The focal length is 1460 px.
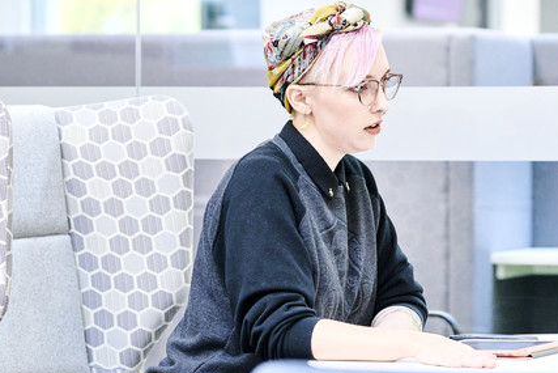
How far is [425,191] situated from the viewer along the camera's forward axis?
4.06 m

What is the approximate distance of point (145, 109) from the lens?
3.17 metres

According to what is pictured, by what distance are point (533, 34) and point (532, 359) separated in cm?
184

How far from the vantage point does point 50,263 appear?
3032 millimetres

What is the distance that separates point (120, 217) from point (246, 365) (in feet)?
2.30

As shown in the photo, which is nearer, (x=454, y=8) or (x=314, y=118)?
(x=314, y=118)

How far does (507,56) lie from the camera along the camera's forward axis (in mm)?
4027

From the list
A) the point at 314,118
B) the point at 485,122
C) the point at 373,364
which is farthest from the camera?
the point at 485,122

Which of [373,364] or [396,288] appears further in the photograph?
[396,288]

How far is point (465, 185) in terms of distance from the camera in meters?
4.03

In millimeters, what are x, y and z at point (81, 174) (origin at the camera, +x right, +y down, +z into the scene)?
(-415, -24, 3103)

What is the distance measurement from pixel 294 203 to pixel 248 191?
0.09 metres

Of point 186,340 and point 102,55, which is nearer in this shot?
point 186,340

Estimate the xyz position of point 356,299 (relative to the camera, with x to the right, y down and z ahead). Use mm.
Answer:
(144, 211, 2722)

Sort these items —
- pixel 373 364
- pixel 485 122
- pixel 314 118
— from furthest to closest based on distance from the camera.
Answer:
pixel 485 122, pixel 314 118, pixel 373 364

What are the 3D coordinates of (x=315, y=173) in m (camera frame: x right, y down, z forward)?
(0.07, -0.02, 2.62)

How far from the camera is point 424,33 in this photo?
13.5ft

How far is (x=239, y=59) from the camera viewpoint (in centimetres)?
422

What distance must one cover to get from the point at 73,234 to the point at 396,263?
0.72m

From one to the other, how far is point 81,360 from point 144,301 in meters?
0.18

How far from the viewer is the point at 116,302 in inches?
121

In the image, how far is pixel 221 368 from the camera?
250cm

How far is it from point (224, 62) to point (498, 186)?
87cm
